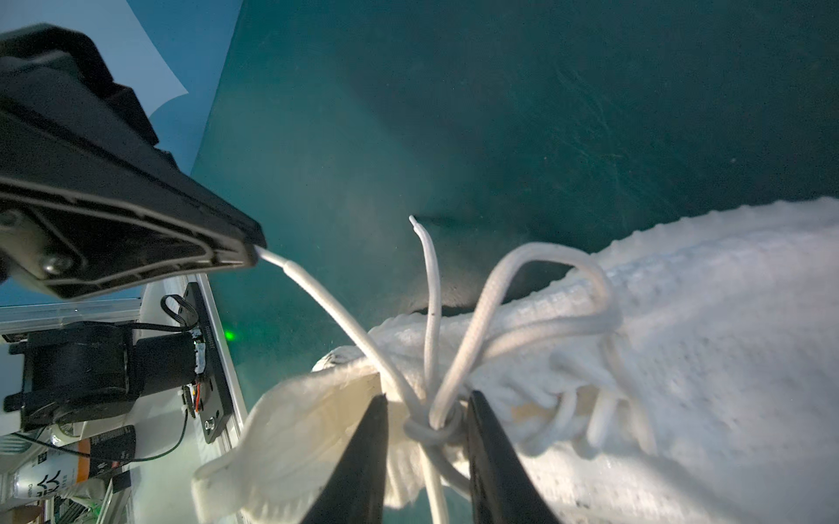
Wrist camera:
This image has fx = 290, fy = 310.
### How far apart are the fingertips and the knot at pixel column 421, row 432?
The gap is 0.7 centimeters.

